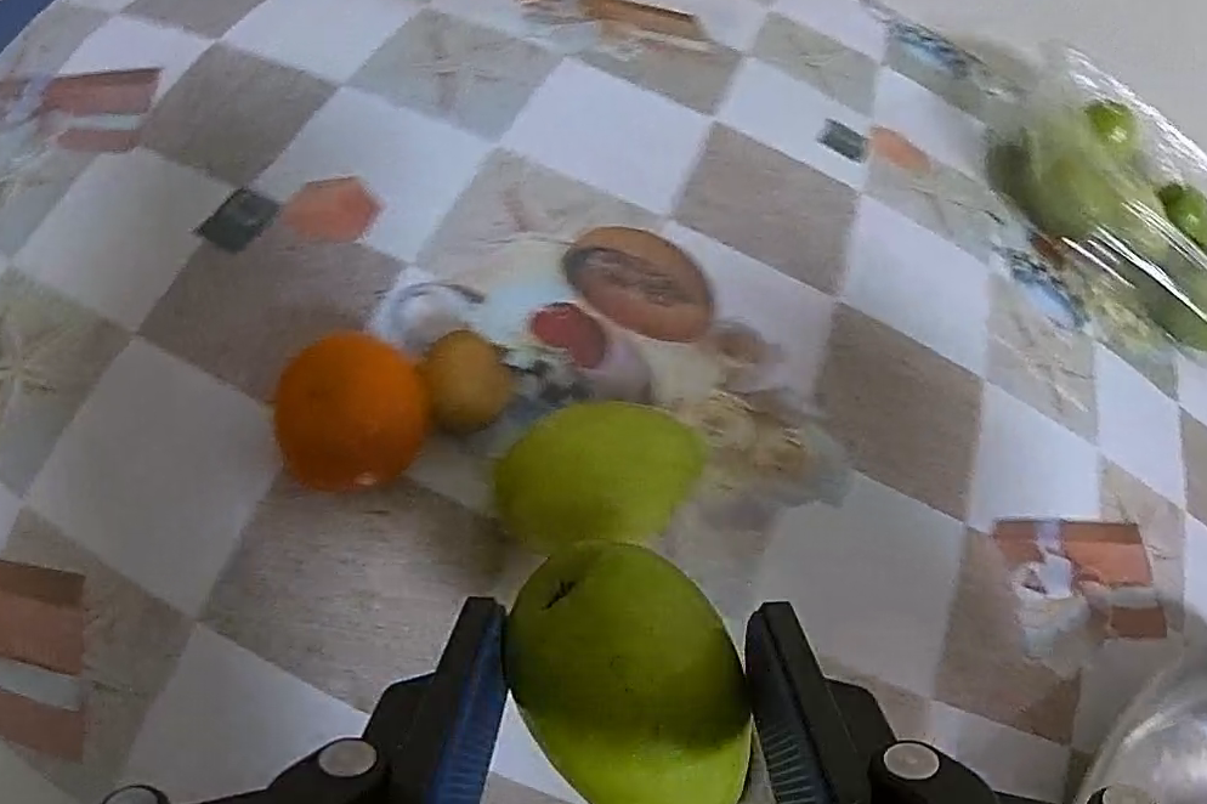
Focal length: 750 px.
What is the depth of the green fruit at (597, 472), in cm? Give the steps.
Real size: about 5.4 cm
Edge pixels: (494, 485), (704, 460)
Apparent size = sqrt((704 - 494)^2 + (485 - 460)^2) = 211 px
Depth = focal length * real size / apparent size = 750 * 5.4 / 211 = 19.2 cm
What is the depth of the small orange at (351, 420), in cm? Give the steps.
Real size: about 3.8 cm
Edge pixels: (333, 334), (366, 486)
Apparent size = sqrt((366 - 333)^2 + (486 - 334)^2) = 156 px
Depth = focal length * real size / apparent size = 750 * 3.8 / 156 = 18.3 cm
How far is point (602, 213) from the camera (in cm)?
25.0
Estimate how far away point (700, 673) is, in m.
0.101
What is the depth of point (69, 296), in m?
0.189
